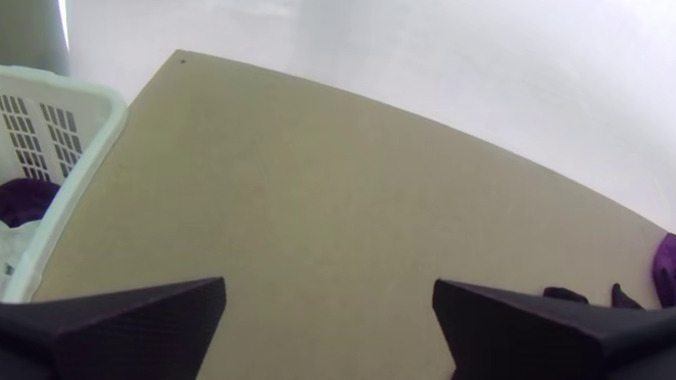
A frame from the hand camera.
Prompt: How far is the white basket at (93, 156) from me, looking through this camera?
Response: 28.9cm

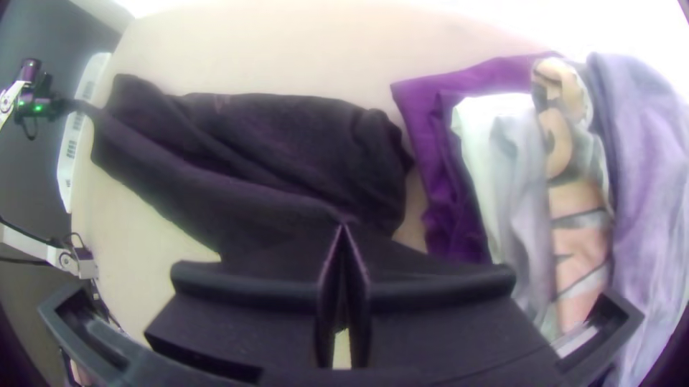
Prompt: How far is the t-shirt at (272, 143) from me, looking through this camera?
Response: 21.8cm

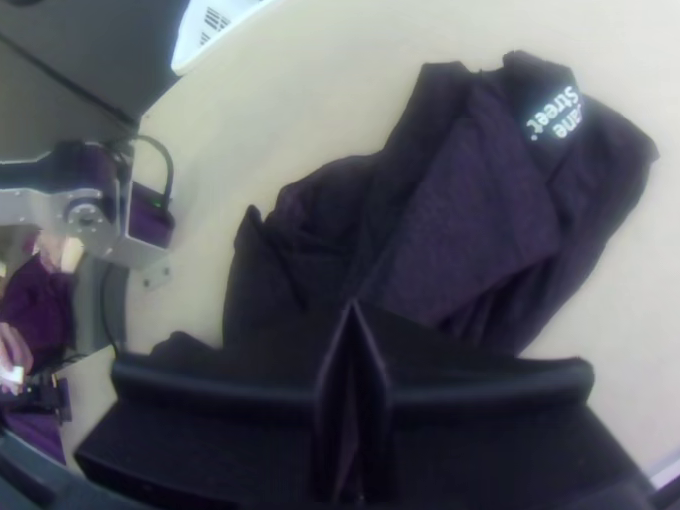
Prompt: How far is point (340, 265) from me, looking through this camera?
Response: 19.2cm

